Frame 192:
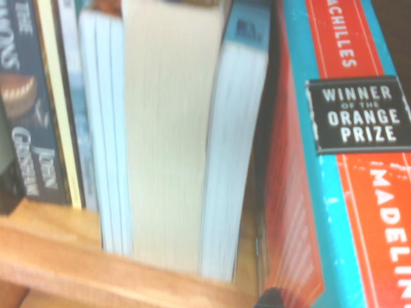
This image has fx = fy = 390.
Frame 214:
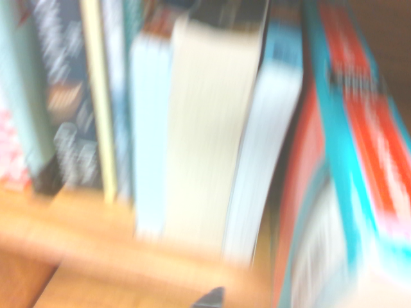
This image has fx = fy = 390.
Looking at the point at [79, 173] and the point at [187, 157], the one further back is the point at [79, 173].
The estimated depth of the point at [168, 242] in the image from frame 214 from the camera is 211 mm.
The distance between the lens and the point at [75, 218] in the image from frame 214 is 218 mm.
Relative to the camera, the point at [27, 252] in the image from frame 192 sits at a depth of 185 mm.
